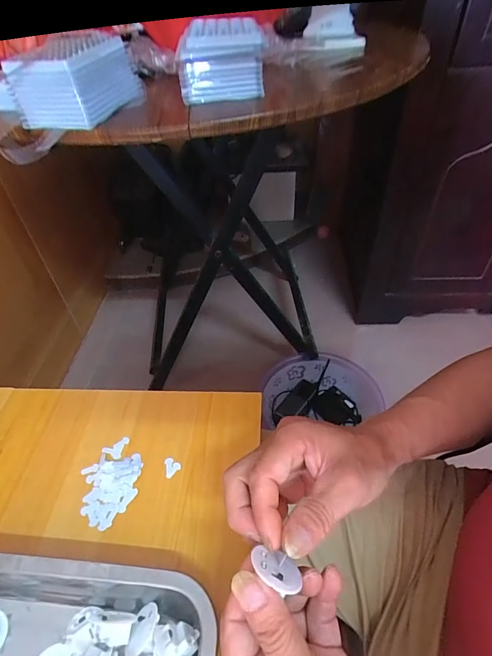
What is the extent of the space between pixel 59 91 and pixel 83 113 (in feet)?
0.100

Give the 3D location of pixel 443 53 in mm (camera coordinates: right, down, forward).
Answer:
(376, -522, 711)

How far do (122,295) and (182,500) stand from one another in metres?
1.110

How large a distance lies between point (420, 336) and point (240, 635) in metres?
1.098

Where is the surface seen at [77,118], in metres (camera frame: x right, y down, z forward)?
(-0.183, -0.227, 0.406)

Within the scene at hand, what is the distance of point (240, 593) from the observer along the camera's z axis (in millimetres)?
206

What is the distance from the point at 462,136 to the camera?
0.789m

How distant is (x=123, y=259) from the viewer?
50.45 inches

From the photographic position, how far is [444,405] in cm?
32.6

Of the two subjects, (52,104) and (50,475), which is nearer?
(50,475)

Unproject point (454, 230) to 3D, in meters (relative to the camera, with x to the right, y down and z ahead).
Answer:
(0.542, -0.253, 0.972)

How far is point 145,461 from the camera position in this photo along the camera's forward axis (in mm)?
371

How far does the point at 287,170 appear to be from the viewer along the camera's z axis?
1.387m

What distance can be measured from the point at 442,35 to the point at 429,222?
39.3 cm

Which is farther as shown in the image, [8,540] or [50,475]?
[50,475]

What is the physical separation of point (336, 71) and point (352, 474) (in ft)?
1.782

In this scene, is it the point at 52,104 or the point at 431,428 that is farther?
the point at 52,104

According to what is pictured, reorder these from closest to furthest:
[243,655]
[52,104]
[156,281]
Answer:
[243,655] < [52,104] < [156,281]

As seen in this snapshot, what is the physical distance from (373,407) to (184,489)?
2.396 ft

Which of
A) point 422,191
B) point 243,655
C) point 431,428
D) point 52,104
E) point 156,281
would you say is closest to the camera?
point 243,655

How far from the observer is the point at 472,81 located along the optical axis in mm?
741

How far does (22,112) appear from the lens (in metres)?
0.422

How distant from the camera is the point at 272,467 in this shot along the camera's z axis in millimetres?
243
